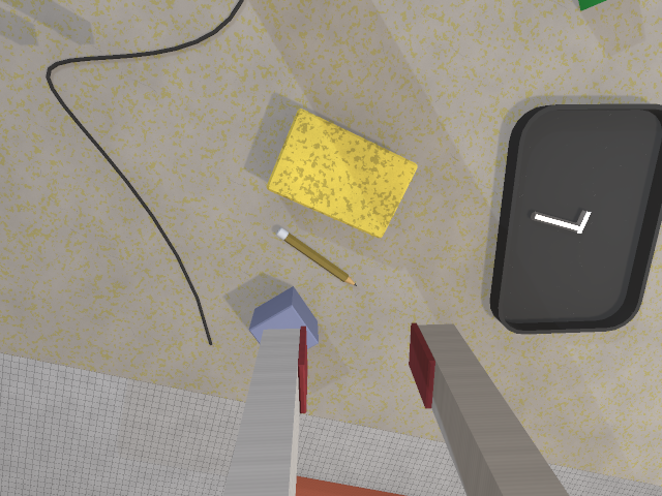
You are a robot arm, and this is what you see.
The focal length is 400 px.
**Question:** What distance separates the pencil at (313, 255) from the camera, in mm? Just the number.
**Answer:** 375

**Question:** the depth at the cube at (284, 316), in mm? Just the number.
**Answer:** 351

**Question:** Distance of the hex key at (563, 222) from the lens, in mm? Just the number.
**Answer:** 378

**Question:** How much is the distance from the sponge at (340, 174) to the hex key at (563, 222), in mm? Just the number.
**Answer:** 222

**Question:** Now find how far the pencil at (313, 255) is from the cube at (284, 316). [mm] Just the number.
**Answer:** 64

